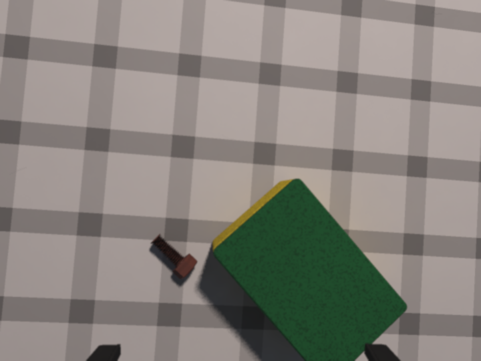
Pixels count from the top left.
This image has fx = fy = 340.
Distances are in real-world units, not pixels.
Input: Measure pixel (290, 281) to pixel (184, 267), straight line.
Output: About 6 cm
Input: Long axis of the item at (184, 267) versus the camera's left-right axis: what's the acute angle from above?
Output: About 44°
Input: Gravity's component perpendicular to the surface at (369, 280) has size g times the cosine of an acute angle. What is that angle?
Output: About 0°
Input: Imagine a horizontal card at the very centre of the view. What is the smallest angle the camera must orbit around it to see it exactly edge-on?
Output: About 84°
